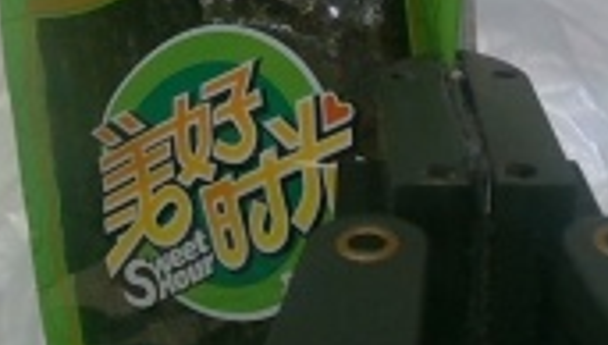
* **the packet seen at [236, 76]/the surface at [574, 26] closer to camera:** The packet seen at [236, 76].
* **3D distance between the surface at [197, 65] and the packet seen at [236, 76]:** 9 millimeters.
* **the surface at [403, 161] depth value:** 82 millimeters.
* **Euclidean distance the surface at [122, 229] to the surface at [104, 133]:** 18 millimeters.
